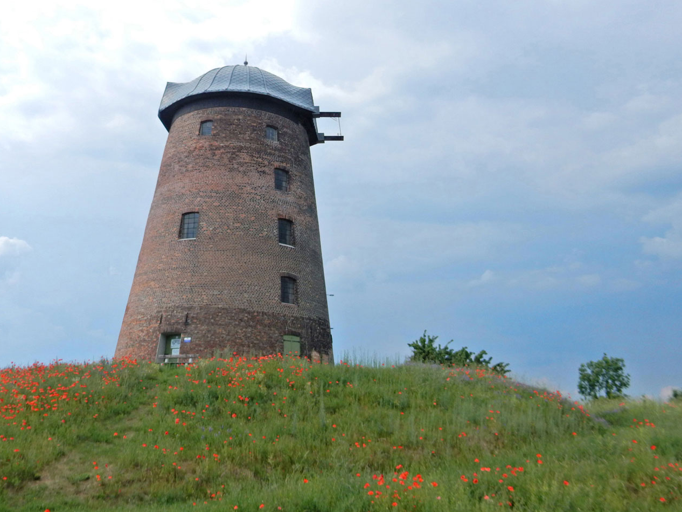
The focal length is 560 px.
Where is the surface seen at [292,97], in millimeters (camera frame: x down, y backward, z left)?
(-6894, -24564, 2099)

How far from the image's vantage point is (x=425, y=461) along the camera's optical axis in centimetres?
1008

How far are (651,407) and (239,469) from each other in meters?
10.3

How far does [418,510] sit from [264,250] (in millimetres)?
14770

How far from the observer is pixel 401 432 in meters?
11.1

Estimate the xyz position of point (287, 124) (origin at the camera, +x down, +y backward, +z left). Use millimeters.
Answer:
(-5639, -24252, 2301)

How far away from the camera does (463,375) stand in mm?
15004

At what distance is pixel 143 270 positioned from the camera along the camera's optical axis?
71.7ft

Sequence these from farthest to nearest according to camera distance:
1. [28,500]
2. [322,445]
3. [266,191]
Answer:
[266,191], [322,445], [28,500]

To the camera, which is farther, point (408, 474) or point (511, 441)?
point (511, 441)

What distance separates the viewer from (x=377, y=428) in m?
11.3

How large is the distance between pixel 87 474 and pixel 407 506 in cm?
555

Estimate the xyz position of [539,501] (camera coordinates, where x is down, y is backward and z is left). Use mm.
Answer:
(3401, -7761, -2756)

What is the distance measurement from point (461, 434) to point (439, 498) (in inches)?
137

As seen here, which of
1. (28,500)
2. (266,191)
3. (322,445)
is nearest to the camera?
(28,500)

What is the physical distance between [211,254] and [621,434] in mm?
14525

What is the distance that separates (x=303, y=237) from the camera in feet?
74.7

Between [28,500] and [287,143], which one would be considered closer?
[28,500]

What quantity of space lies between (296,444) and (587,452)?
5294mm

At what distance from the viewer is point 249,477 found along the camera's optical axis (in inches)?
381

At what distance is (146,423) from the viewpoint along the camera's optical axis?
11674mm

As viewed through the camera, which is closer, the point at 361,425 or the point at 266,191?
the point at 361,425

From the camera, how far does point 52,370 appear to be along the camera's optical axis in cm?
1477
